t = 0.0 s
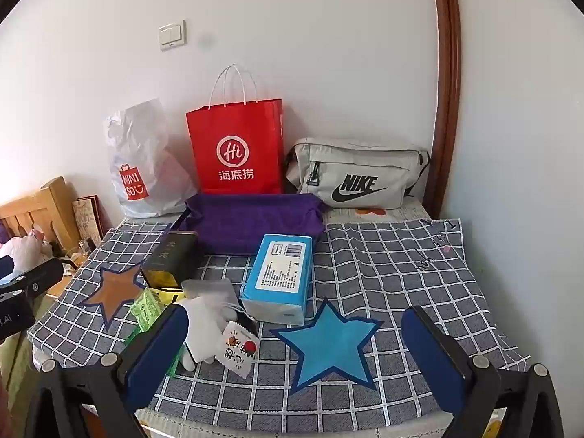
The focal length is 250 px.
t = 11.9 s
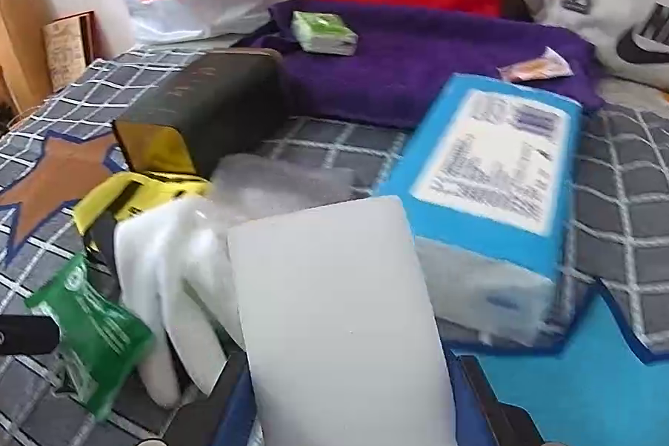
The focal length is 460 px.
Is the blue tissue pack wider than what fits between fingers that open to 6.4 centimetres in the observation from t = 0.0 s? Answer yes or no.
yes
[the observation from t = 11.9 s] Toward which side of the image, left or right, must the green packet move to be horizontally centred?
right
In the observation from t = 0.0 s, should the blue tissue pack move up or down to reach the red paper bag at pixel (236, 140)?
up
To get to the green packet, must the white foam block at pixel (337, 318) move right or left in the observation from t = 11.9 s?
left
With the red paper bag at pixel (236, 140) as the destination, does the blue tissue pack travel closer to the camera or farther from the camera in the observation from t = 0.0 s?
farther
